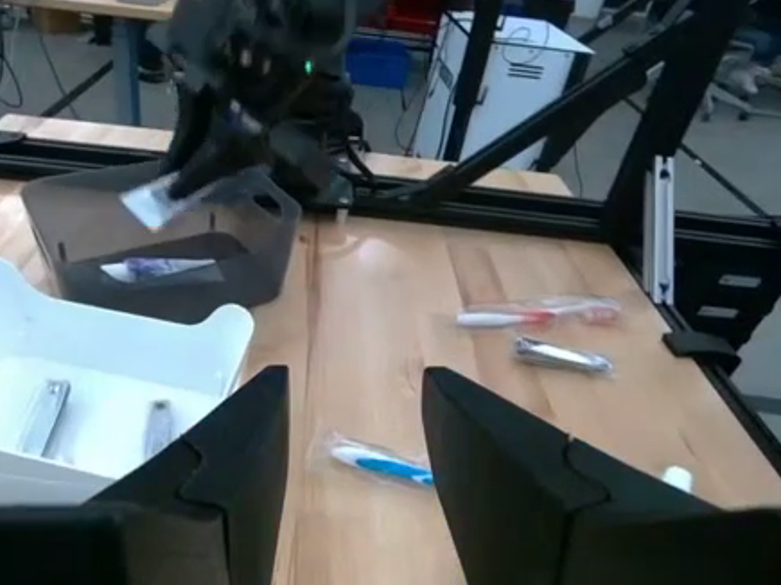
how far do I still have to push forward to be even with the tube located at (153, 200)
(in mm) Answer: 325 mm
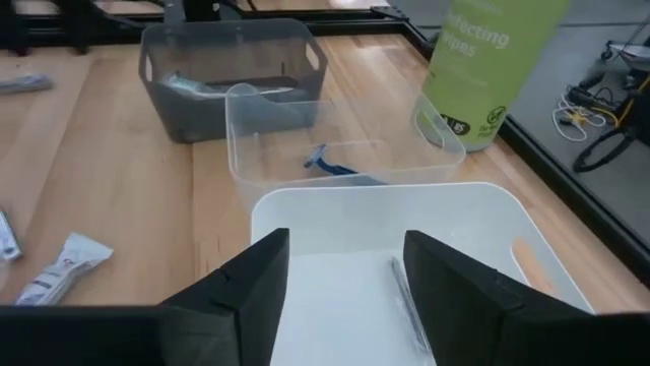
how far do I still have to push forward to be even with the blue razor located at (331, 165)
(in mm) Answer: 258 mm
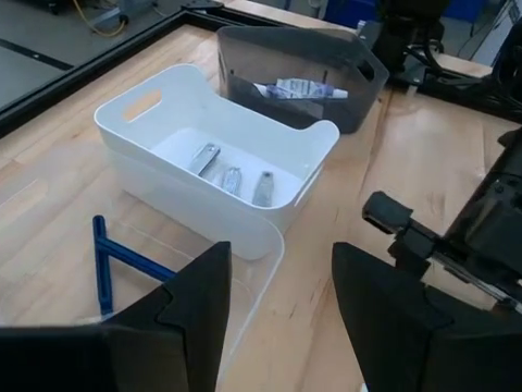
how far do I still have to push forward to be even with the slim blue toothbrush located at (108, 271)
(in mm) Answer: 147 mm
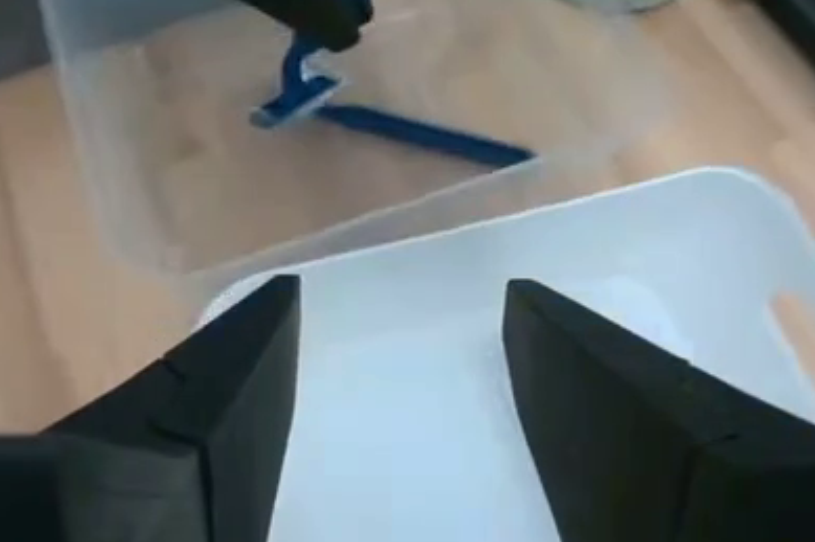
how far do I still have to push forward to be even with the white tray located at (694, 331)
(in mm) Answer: 129 mm
